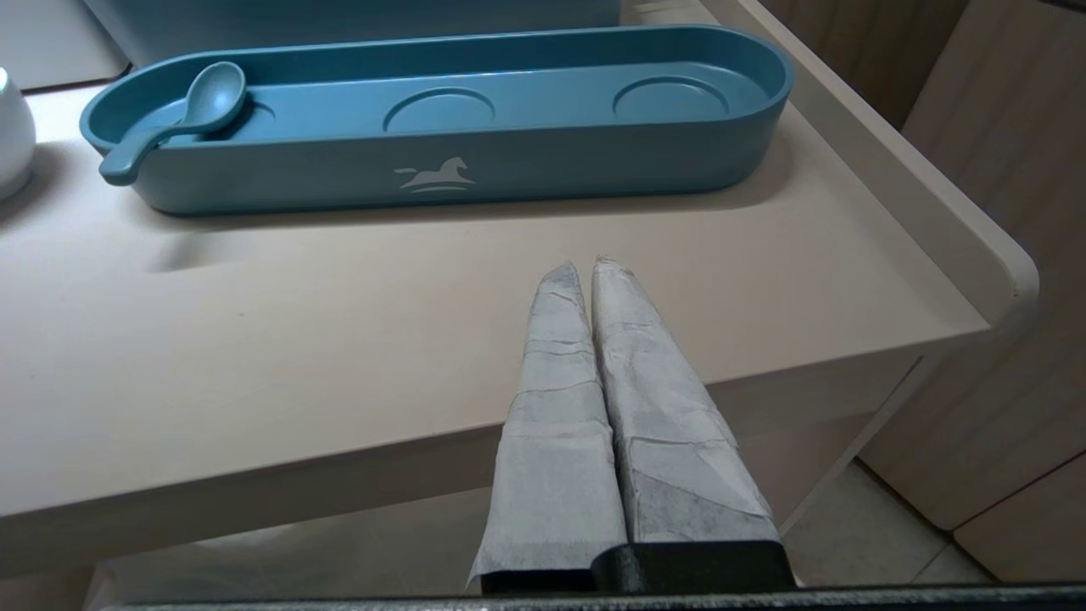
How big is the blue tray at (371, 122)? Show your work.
Physical size: about 38.4 cm
Edges: (84, 136), (784, 103)
Apparent size = sqrt((784 - 84)^2 + (136 - 103)^2) = 701 px
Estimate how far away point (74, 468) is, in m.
0.230
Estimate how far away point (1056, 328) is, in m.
0.657
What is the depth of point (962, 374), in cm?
78.6
